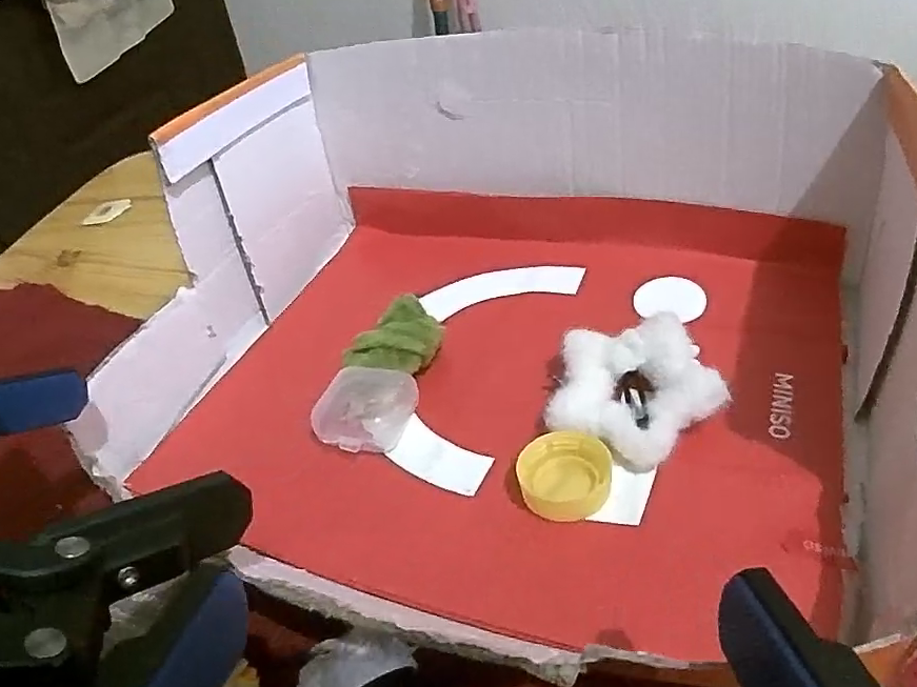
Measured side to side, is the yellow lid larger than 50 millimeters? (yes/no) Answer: no
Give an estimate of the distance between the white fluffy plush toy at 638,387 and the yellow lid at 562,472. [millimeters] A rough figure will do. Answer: 45 millimeters
